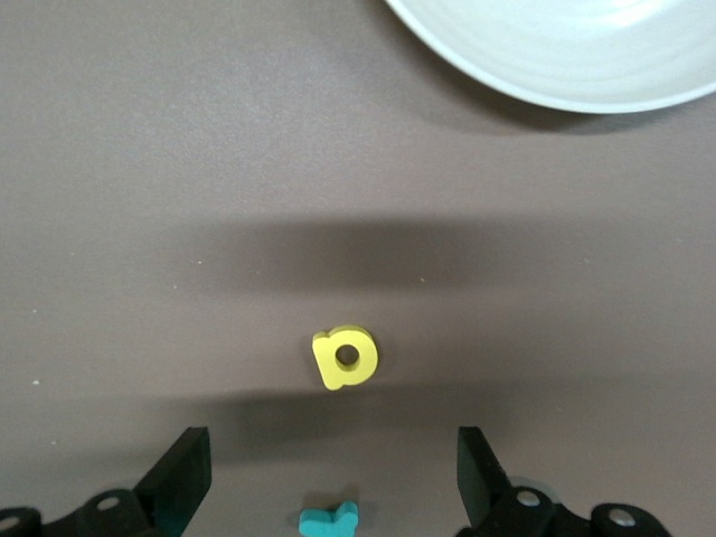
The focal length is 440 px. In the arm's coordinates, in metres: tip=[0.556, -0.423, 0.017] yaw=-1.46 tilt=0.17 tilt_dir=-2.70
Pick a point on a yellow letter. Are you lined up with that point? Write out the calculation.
Yellow letter: pixel (337, 375)
Going straight down, the gripper lands at: (334, 399)
Error right in the picture ≈ 0.002 m
Error up in the picture ≈ 0.014 m
Picture right, in the arm's axes = (cos(yaw), sin(yaw)) = (cos(-1.46), sin(-1.46)) = (0.111, -0.994)
Picture up, in the arm's axes = (-sin(yaw), cos(yaw)) = (0.994, 0.111)
Move = error right · picture right + error up · picture up = 0.002 · (0.111, -0.994) + 0.014 · (0.994, 0.111) = (0.014, 0.000) m
Target = tip + move = (0.556, -0.423) + (0.014, 0.000) = (0.570, -0.423) m
Distance to move = √(0.014² + 0.000²) = 0.014 m
Lined up (within 0.02 m)? 0.014 < 0.02, so yes
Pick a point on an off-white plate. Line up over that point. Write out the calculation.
Off-white plate: pixel (600, 56)
Going straight down, the gripper lands at: (334, 399)
Error right in the picture ≈ 0.104 m
Error up in the picture ≈ 0.138 m
Picture right, in the arm's axes = (cos(yaw), sin(yaw)) = (cos(-1.46), sin(-1.46)) = (0.111, -0.994)
Picture up, in the arm's axes = (-sin(yaw), cos(yaw)) = (0.994, 0.111)
Move = error right · picture right + error up · picture up = 0.104 · (0.111, -0.994) + 0.138 · (0.994, 0.111) = (0.149, -0.088) m
Target = tip + move = (0.556, -0.423) + (0.149, -0.088) = (0.705, -0.511) m
Distance to move = √(0.149² + (-0.088)²) = 0.173 m
Lined up to begin with (within 0.02 m)? 0.173 ≥ 0.02, so no
